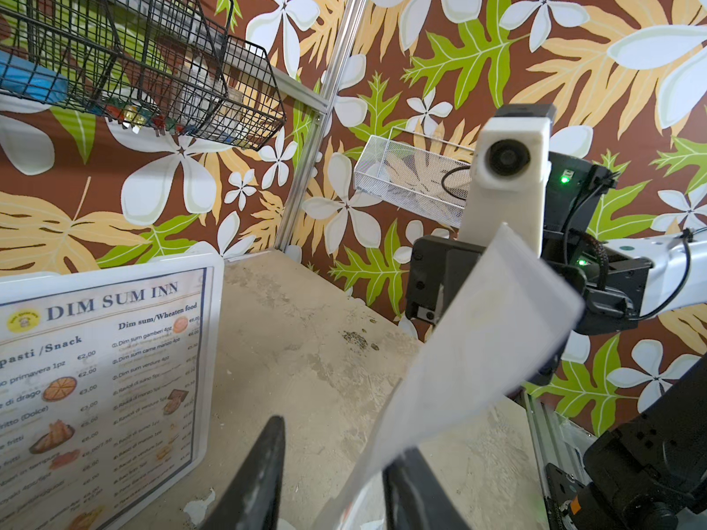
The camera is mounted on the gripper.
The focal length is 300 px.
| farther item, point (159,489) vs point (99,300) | Point (159,489). |
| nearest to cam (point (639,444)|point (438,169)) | Point (639,444). |
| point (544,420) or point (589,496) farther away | Point (544,420). |
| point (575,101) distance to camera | 58.9 cm. |
